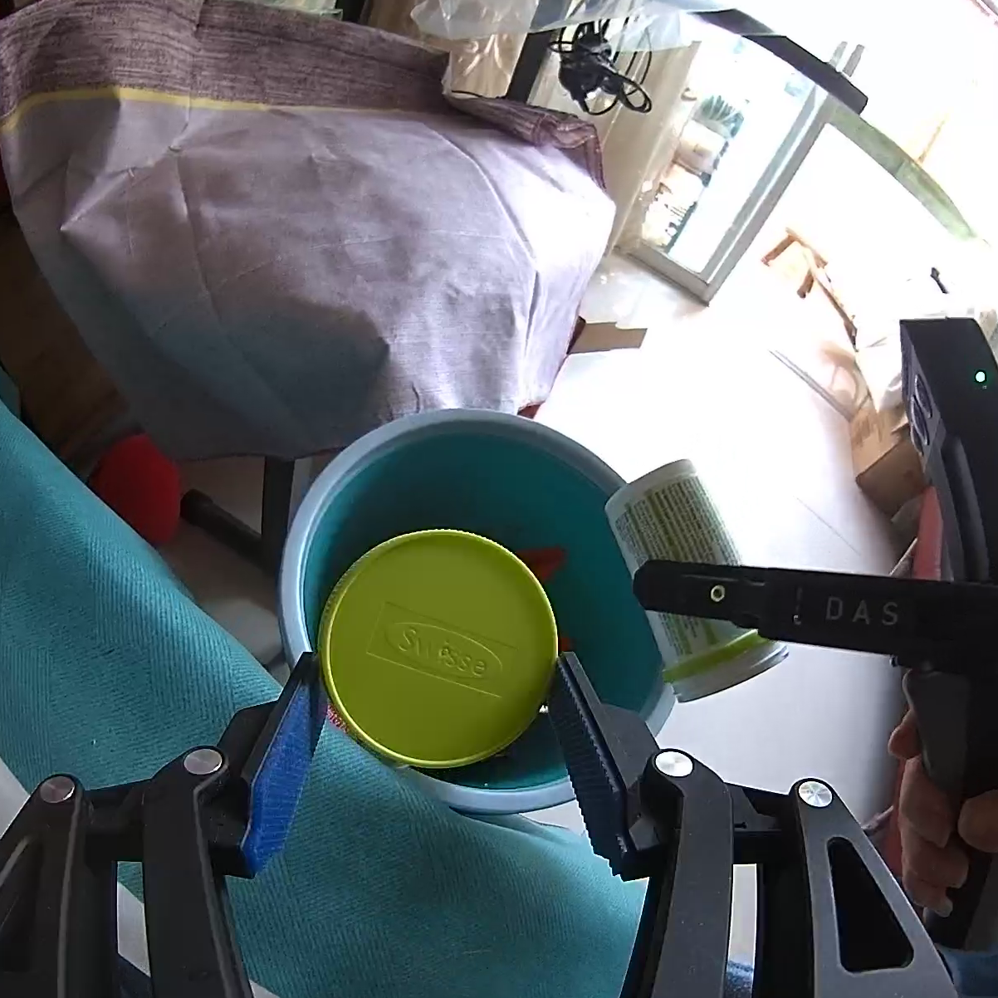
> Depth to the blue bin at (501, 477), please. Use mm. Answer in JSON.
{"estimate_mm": 355}
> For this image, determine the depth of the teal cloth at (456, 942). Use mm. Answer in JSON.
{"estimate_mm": 140}
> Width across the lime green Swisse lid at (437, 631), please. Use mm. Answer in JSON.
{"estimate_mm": 53}
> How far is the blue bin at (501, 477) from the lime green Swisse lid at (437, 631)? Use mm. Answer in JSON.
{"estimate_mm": 258}
